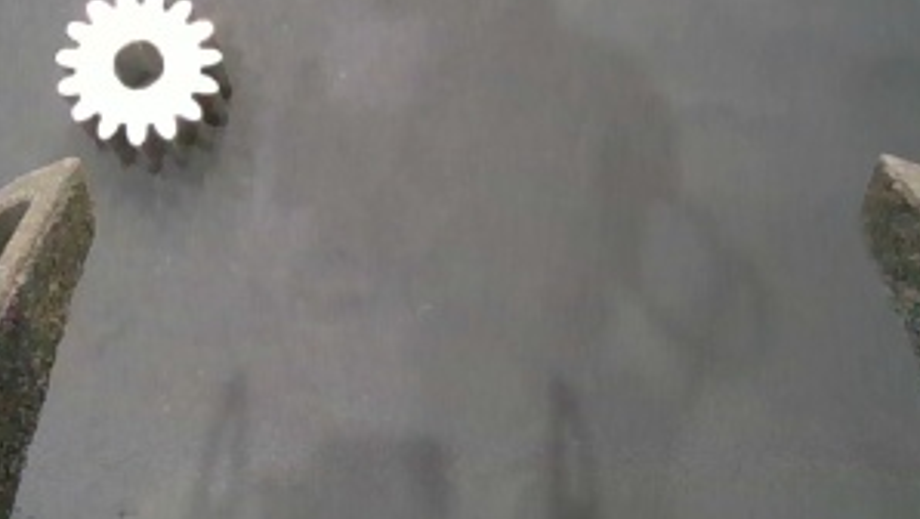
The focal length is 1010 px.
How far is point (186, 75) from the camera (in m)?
0.31
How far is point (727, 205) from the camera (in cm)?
33.7
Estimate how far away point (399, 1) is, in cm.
34.5
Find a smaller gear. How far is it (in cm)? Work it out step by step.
Location: (146, 69)
Edges: (87, 16), (199, 128)
Apparent size = sqrt((199 - 87)^2 + (128 - 16)^2) = 158 px
True size: about 5.0 cm
Depth = focal length * true size / apparent size = 1010 * 5.0 / 158 = 32.0 cm
